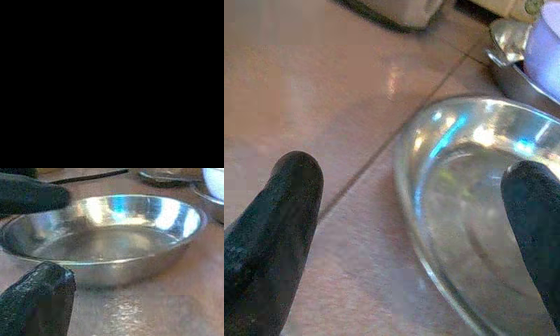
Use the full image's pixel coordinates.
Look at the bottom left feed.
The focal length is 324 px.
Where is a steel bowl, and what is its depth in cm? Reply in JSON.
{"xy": [101, 232], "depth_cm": 31.7}
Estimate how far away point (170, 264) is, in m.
0.23
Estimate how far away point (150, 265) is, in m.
0.21
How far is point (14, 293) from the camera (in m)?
0.07
